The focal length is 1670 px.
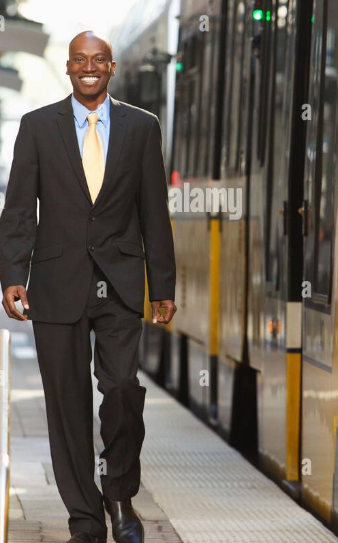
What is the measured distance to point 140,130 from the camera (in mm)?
7016

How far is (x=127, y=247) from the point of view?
693cm

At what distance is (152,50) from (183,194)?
10.8 feet

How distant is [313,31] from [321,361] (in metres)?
1.66

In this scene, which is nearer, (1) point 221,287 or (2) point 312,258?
(2) point 312,258

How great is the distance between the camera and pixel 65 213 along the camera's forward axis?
22.6ft

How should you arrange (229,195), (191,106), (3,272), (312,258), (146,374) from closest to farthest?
(3,272) → (312,258) → (229,195) → (191,106) → (146,374)

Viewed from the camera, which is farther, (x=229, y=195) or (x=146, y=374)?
(x=146, y=374)

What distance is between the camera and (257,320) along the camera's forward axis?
31.4 feet

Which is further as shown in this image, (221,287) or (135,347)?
(221,287)

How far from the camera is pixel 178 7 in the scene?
14.5 m

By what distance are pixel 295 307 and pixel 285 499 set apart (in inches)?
38.4

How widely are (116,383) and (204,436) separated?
4210 millimetres

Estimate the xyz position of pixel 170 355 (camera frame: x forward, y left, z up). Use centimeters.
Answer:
(1500, -2, -75)

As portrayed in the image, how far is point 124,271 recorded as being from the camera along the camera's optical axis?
691 centimetres

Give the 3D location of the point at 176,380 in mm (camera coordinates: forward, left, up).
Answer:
(14332, -62, -931)

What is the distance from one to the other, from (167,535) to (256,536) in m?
0.40

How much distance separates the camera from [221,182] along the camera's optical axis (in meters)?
11.5

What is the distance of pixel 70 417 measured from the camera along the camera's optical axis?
697 centimetres

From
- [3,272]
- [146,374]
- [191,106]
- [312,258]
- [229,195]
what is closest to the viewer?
[3,272]

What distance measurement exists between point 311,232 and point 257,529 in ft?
4.87

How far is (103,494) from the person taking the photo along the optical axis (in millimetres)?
7141

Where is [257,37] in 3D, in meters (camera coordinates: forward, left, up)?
(9.99, -0.53, 1.41)
